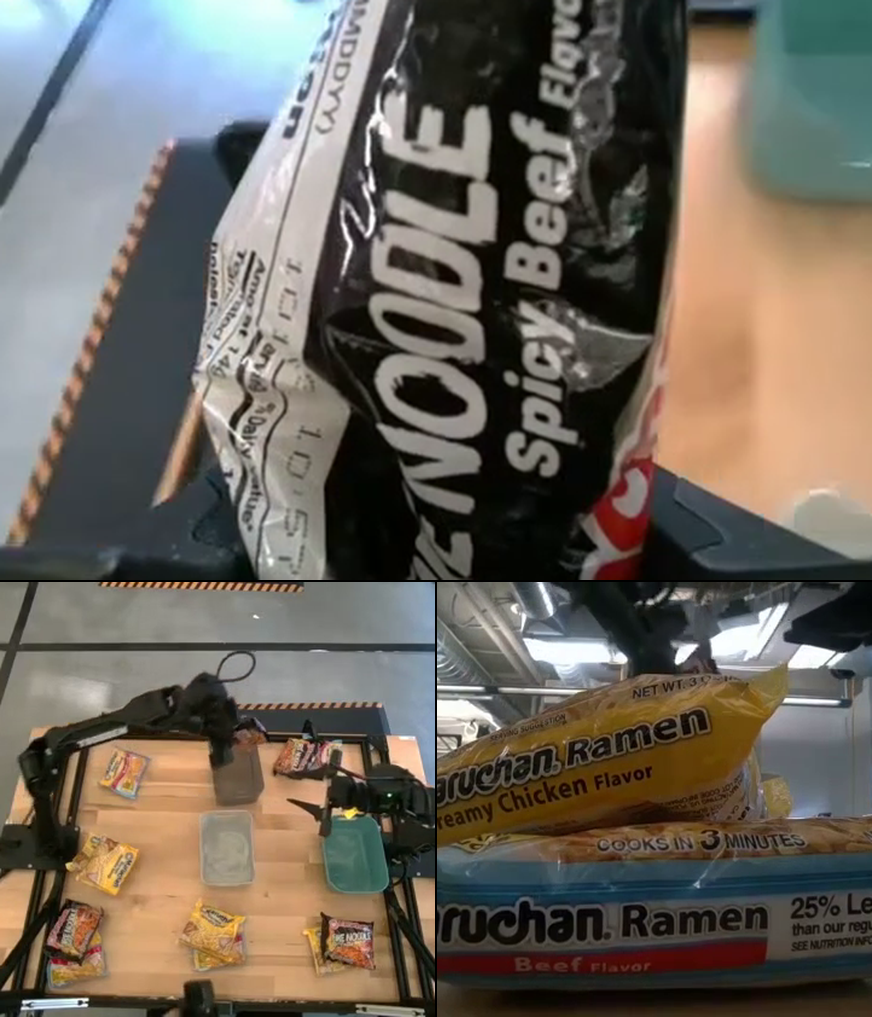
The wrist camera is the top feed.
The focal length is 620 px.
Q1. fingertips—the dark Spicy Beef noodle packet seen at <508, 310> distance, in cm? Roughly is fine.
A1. I'd put it at 6 cm.

